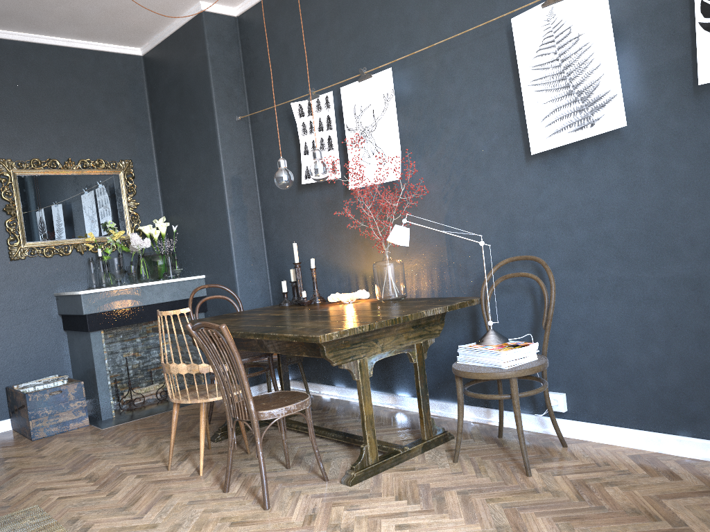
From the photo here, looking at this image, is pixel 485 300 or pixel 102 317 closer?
pixel 485 300

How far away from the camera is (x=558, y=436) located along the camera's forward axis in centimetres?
292

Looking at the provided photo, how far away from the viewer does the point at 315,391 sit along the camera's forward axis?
180 inches

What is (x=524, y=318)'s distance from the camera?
3.19 metres

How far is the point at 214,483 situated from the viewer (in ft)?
9.76

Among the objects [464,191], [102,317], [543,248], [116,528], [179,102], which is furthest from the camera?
[179,102]

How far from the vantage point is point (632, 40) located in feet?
8.63

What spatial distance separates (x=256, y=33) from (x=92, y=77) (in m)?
1.53

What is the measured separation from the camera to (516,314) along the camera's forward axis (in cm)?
322

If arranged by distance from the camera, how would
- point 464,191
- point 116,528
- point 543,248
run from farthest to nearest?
point 464,191 → point 543,248 → point 116,528

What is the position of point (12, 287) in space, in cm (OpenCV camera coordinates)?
(-260, 9, 466)

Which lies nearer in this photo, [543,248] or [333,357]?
[333,357]

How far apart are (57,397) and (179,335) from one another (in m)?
1.19

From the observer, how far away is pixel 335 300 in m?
3.68

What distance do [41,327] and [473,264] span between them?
3428 millimetres

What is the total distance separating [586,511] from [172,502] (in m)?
1.78

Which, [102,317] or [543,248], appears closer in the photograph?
[543,248]

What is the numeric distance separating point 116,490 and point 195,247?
8.07ft

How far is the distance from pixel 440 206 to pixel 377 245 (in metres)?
0.58

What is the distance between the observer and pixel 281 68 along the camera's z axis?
4.46m

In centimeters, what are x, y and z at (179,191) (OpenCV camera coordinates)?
(-149, -72, 521)

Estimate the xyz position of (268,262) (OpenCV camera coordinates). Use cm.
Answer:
(-68, -11, 488)

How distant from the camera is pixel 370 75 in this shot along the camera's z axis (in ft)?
12.0
